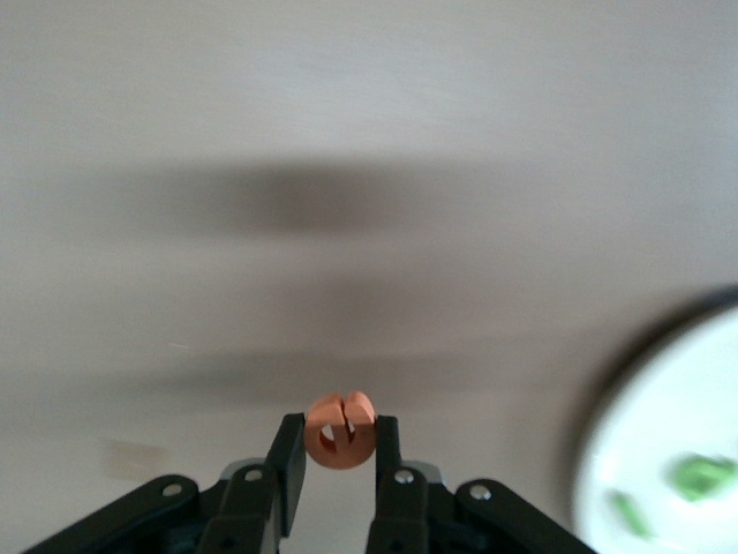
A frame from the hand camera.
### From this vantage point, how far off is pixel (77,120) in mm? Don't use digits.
One hundred eighty-one millimetres

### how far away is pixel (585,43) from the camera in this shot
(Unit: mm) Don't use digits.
One hundred eighty-two millimetres

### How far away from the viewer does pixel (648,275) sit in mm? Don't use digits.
Two hundred ten millimetres

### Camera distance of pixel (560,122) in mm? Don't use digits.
One hundred ninety millimetres

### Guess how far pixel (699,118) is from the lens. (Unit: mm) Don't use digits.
One hundred ninety-two millimetres

